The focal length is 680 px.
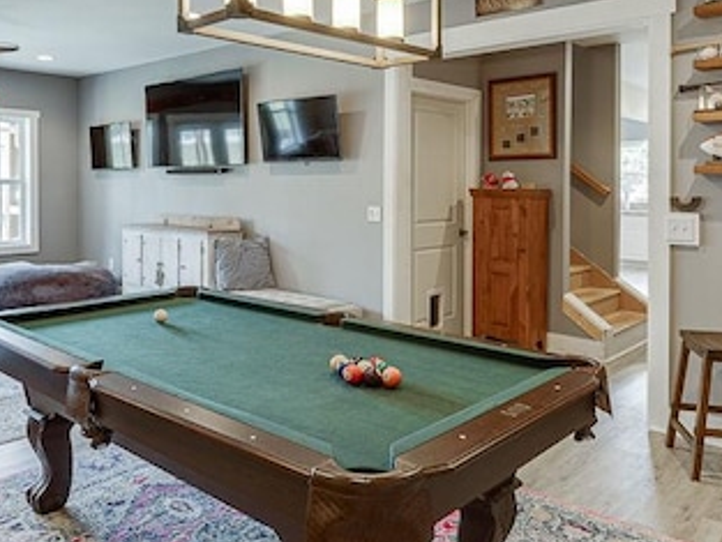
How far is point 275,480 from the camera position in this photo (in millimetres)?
1476

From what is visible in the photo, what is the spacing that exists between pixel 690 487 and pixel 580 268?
9.63 ft

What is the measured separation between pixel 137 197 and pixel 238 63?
2.13 m

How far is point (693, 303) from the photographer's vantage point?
3.72m

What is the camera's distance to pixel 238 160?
5830 mm

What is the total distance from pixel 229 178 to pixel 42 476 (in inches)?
143

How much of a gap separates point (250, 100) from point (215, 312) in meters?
3.21

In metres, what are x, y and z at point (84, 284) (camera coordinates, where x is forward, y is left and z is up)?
(6.14, 2.59, -0.12)

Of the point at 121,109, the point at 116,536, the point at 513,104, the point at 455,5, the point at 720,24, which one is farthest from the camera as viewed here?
the point at 121,109

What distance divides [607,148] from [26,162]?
609 cm

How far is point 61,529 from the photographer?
2665 mm

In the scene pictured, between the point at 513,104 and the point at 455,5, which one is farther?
the point at 513,104

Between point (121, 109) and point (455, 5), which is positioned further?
point (121, 109)

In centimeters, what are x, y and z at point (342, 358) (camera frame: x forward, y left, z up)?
(220, 7, -27)

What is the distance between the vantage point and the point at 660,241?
12.2 ft

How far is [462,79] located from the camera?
17.9ft

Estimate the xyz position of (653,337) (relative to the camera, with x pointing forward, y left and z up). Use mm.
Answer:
(3836, -1514, -324)

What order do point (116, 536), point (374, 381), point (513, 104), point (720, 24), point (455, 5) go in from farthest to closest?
point (513, 104)
point (455, 5)
point (720, 24)
point (116, 536)
point (374, 381)

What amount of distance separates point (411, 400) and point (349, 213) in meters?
3.29

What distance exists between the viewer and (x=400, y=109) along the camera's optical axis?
4.65 meters

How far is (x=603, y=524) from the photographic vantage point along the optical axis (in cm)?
291

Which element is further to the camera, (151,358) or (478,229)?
(478,229)

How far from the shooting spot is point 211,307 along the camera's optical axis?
3141 millimetres
